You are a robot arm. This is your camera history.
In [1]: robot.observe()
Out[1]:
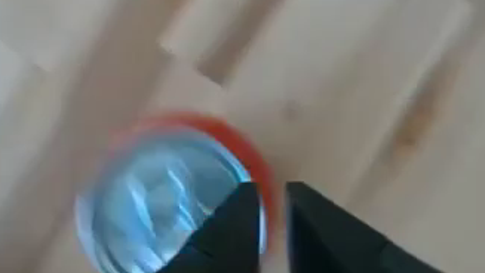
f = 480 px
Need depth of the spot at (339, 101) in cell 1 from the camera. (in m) 0.265
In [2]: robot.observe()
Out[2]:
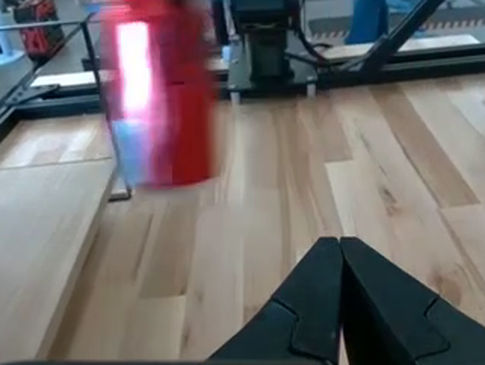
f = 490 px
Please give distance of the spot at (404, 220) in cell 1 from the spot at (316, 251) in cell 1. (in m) 0.203
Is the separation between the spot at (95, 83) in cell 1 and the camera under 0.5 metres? yes
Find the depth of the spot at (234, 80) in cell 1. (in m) 0.267
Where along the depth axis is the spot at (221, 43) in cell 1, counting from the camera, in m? 0.267
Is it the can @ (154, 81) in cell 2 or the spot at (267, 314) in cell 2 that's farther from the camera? can @ (154, 81) in cell 2
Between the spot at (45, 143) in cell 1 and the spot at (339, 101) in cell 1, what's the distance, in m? 0.168
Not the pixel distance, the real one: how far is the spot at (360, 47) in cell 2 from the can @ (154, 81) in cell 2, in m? 0.623
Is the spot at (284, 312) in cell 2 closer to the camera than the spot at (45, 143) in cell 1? yes
